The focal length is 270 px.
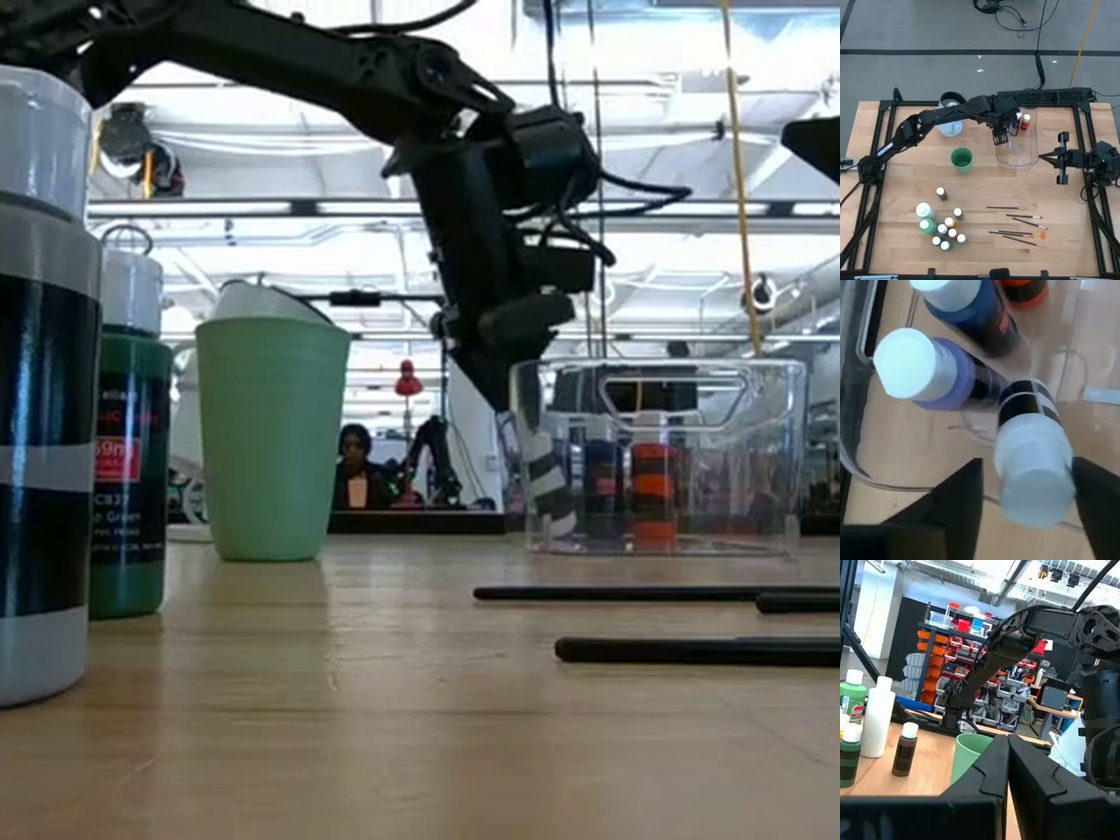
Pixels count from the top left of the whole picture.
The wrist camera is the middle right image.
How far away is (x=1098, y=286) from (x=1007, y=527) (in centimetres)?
17.0

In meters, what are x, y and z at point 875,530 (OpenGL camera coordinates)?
(-0.013, -0.014, -0.037)

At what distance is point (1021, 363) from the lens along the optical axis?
0.598 feet

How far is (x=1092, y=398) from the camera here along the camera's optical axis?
0.554ft

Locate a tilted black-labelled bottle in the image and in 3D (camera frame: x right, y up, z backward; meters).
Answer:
(1025, 403), at (0.022, 0.007, -0.127)

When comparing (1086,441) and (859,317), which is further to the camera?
(859,317)

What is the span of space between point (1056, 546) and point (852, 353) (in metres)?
0.20

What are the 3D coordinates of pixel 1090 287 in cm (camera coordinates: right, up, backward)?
(7.1, 8.5, -16.9)

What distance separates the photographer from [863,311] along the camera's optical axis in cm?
21.5

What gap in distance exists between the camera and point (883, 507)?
8.51 inches

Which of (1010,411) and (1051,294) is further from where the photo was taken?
(1051,294)

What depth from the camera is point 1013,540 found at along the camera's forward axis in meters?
0.19

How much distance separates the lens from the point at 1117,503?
0.225 feet

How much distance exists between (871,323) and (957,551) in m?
0.20

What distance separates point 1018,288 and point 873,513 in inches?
7.55

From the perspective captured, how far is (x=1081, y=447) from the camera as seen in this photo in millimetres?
171

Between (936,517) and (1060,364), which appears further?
(1060,364)

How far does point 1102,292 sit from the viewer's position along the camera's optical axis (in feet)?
0.55
